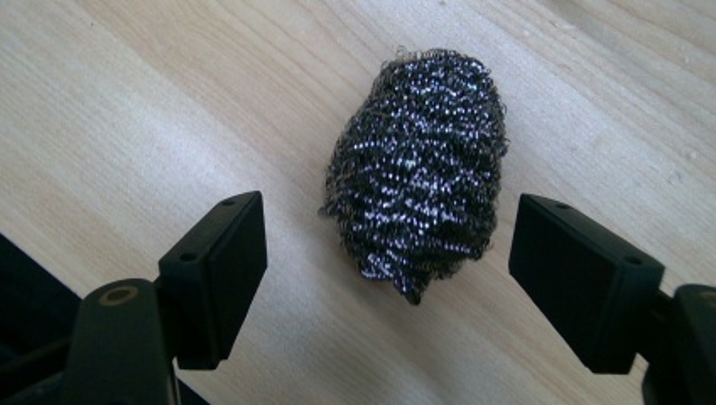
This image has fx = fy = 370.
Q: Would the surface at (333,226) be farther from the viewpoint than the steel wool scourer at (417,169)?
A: Yes.
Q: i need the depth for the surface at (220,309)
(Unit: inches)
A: 2.8
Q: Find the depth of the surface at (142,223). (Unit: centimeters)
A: 14.4
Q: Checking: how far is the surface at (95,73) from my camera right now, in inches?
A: 5.6
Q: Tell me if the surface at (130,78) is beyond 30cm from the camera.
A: No.
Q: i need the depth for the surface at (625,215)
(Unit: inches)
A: 5.3
